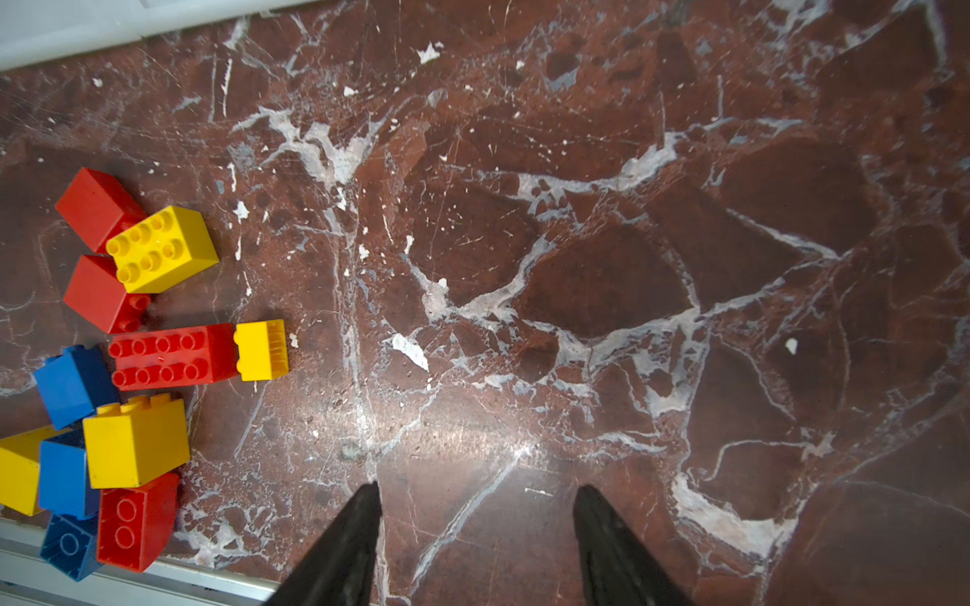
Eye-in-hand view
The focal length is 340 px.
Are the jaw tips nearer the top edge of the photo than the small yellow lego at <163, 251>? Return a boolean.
False

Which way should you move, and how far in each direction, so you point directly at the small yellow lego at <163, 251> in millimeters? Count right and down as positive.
(-175, -25)

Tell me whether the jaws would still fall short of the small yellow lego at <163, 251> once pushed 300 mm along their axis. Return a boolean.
False

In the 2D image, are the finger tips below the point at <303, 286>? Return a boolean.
True

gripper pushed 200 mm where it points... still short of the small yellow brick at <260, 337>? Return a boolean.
False

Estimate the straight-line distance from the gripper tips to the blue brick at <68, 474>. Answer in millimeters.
259

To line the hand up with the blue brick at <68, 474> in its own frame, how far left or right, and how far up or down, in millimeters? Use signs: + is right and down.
(-233, 84)

